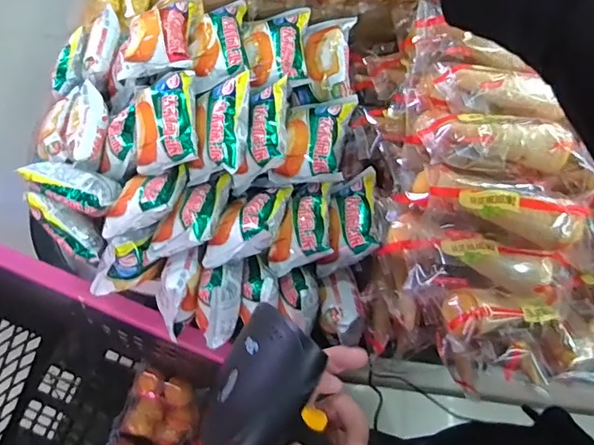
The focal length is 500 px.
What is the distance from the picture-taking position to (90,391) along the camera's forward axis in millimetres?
952

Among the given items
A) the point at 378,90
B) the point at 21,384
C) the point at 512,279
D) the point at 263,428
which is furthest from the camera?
the point at 21,384

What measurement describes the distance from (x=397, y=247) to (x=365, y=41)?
0.247 m

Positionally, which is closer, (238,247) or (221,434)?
(221,434)

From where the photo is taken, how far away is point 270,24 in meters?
0.506

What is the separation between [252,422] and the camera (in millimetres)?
267

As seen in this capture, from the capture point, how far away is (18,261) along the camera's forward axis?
1.859ft

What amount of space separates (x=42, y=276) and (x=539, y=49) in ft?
1.753

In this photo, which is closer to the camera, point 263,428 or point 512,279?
point 263,428

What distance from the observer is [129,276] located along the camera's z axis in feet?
1.520

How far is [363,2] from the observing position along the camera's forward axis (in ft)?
1.710

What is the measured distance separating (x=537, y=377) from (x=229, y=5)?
464mm

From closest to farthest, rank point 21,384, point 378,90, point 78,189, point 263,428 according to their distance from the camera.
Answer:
point 263,428 < point 78,189 < point 378,90 < point 21,384

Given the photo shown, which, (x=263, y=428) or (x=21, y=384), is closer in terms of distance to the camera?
(x=263, y=428)

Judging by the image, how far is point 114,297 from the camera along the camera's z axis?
549 millimetres

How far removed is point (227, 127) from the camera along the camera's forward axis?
447mm

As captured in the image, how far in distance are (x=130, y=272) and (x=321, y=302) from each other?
7.27 inches

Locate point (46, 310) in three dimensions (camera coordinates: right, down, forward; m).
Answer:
(-0.494, 0.173, 0.948)

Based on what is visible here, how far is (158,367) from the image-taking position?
86.7 cm

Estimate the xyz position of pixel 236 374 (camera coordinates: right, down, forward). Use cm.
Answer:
(-3.4, 8.2, 27.2)

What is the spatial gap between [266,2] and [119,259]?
30.9 centimetres

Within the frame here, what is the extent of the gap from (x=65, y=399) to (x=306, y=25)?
0.829 meters

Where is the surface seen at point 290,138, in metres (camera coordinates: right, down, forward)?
(-0.009, -0.082, 0.482)
